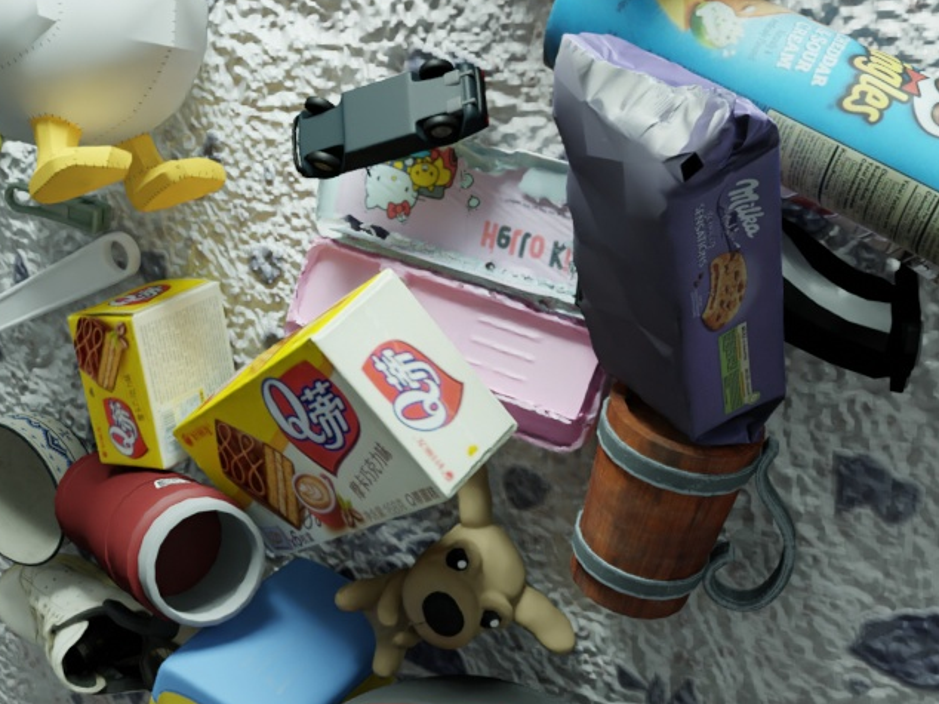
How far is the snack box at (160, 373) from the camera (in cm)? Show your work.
Edge pixels: (153, 281), (152, 469)
Physical size ≈ 12.3 cm
Size in the image = √((153 - 152)² + (469 - 281)²) = 188 px
Focal length ≈ 1360 px
Distance = focal length · physical size / size in the image = 1360 · 12.3 / 188 = 89.0 cm
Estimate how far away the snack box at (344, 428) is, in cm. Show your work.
Edge pixels: (247, 513), (455, 345)
Physical size ≈ 15.3 cm
Size in the image = √((455 - 247)² + (513 - 345)²) = 267 px
Distance = focal length · physical size / size in the image = 1360 · 15.3 / 267 = 77.9 cm
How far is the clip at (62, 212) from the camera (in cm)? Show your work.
Edge pixels: (4, 189), (111, 222)
Physical size ≈ 7.7 cm
Size in the image = √((111 - 4)² + (222 - 189)²) = 112 px
Distance = focal length · physical size / size in the image = 1360 · 7.7 / 112 = 93.5 cm
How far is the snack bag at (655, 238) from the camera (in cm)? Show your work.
Edge pixels: (675, 64), (688, 441)
Physical size ≈ 17.0 cm
Size in the image = √((688 - 675)² + (441 - 64)²) = 377 px
Distance = focal length · physical size / size in the image = 1360 · 17.0 / 377 = 61.3 cm
